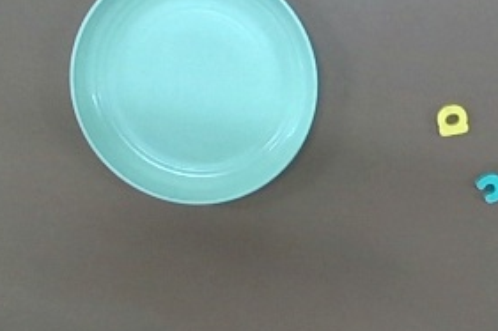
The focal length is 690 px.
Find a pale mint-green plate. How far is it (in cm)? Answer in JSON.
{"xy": [194, 75], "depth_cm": 56.5}
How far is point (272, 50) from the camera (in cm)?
55.7
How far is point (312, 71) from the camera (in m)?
0.541
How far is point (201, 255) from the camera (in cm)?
60.8
